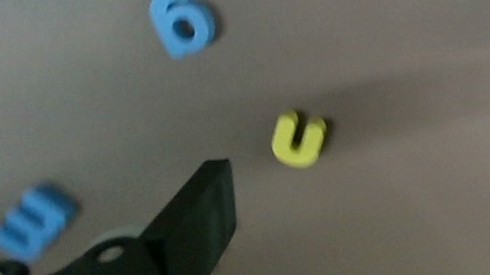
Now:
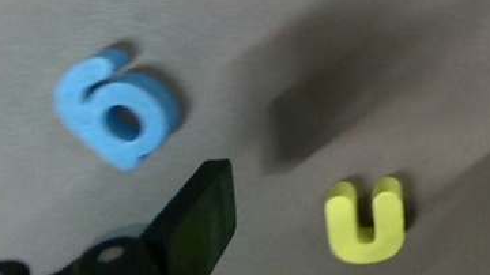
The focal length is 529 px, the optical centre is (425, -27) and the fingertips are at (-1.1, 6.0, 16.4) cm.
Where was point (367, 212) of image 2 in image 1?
[300, 133]
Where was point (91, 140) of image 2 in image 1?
[162, 36]
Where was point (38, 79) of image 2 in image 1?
out of view
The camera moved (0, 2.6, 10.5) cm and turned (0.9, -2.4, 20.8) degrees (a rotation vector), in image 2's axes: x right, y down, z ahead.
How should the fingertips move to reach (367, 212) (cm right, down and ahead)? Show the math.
Match in image 1: (300, 133)
Lens distortion: small
Without the rotation = (300, 133) rotated by (-0.9, 2.4, -20.8) degrees = (388, 171)
Parallax in y = 171 - 212 = -41 px
Pixels from centre = 171 - (-27) = 198 px
Depth = (focal length * move down - pixels from centre * move ahead) / parallax = (529 * 2.6 - 198 * 10.5) / (-41) = (1375.4 - 2079) / (-41) = -703.6 / (-41) = 17.2 cm
Right of the camera = (x - centre x) * depth / focal length = (367 - 425) * 17.2 / 529 = -1.9 cm
Down from the camera = (y - centre y) * depth / focal length = (212 - (-27)) * 17.2 / 529 = 7.8 cm
From the fingertips = (right, down, depth) - fingertips = (-1.9, 7.8, 17.2) - (-1.1, 6.0, 16.4) = (-0.8, 1.8, 0.8) cm
If I closed now, would that point be between the fingertips? no
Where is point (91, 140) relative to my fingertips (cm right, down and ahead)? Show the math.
Match in image 1: (162, 36)
Lens distortion: small
Without the rotation = (162, 36) rotated by (-0.9, 2.4, -20.8) degrees = (228, 127)
Parallax in x = 228 - 91 = 137 px
Pixels from centre = 228 - 425 = -197 px
Depth = (focal length * move right - pixels from centre * move ahead) / parallax = (529 * 0 - (-197) * 10.5) / 137 = (0 - (-2068.5)) / 137 = 2068.5 / 137 = 15.1 cm
Right of the camera: about -9.7 cm
Down from the camera: about 4.8 cm
From the fingertips = (right, down, depth) - fingertips = (-9.7, 4.8, 15.1) - (-1.1, 6.0, 16.4) = (-8.6, -1.2, -1.3) cm
If I closed now, would that point be between the fingertips? no
